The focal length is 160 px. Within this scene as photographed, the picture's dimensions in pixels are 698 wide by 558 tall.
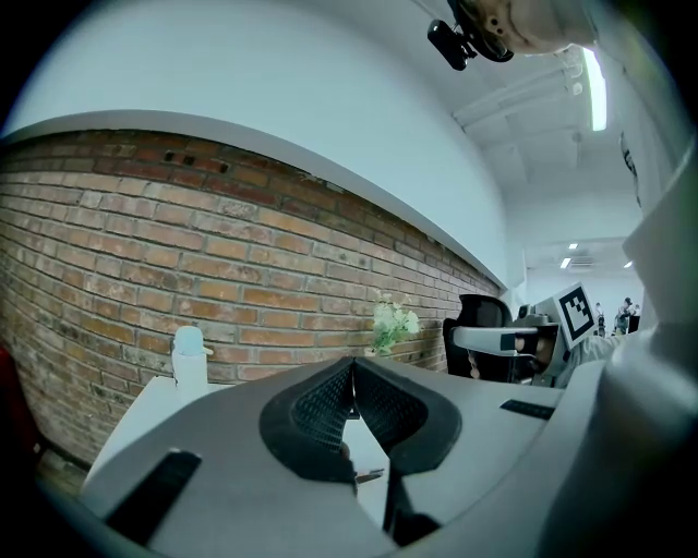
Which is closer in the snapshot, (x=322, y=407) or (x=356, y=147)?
(x=322, y=407)

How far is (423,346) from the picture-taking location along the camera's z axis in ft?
2.75

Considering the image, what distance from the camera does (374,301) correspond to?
647 mm

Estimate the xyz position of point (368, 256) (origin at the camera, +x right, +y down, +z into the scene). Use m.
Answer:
(0.068, -0.082, 0.633)

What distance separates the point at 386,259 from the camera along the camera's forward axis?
2.246ft

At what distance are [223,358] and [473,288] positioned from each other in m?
1.71

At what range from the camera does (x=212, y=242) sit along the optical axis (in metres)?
0.36

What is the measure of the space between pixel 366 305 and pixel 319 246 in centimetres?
28.6

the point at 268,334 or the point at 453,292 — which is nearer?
the point at 268,334

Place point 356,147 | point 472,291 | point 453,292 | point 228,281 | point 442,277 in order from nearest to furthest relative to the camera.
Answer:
1. point 228,281
2. point 356,147
3. point 442,277
4. point 453,292
5. point 472,291

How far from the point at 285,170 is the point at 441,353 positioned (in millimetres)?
1274

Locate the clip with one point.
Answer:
(369, 475)

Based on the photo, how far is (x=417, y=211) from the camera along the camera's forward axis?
593 mm

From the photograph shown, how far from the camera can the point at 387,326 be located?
20.13 inches

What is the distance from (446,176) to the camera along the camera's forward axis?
761 millimetres

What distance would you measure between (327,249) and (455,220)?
714 mm

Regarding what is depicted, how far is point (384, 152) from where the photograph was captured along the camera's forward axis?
501 millimetres

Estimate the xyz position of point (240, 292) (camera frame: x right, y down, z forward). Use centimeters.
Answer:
(-30.1, 4.1, 40.2)
